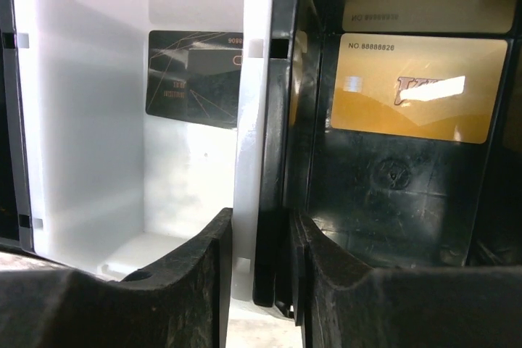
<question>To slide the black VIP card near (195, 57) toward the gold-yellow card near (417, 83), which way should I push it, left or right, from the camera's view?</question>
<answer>Right</answer>
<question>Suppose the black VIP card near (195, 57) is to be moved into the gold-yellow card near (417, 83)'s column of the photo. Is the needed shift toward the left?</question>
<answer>No</answer>
